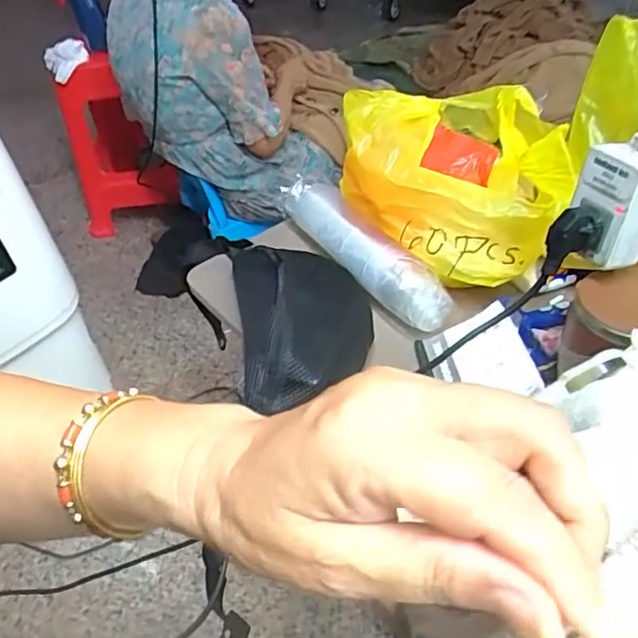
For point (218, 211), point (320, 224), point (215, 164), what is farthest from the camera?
point (218, 211)

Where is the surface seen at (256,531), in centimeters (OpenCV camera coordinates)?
(-1.8, 6.3, 17.4)

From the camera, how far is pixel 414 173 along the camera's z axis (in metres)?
0.63

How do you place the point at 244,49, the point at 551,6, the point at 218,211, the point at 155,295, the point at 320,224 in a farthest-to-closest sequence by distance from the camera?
the point at 551,6 > the point at 155,295 > the point at 218,211 > the point at 244,49 > the point at 320,224

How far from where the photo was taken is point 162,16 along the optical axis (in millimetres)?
1084

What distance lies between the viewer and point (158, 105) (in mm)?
1159

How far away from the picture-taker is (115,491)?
0.737 feet

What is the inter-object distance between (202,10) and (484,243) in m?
0.74

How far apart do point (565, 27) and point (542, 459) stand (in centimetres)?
243.3

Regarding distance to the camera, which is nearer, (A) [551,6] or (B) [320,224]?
(B) [320,224]

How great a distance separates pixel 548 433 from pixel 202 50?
3.596ft

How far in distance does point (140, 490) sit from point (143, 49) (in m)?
1.09

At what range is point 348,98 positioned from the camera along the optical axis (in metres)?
0.69

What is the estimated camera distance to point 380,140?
0.63 metres

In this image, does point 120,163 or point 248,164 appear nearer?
point 248,164

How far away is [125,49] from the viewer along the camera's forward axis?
3.743ft

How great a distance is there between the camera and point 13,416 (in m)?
0.26

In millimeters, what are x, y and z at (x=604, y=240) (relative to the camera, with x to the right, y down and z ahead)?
(224, -61, 464)

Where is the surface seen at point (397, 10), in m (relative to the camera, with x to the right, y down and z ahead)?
(0.350, -1.367, 2.628)

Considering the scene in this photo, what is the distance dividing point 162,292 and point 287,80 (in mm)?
623

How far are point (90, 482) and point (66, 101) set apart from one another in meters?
1.63

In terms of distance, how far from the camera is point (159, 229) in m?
1.83

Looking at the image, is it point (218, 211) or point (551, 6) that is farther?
point (551, 6)
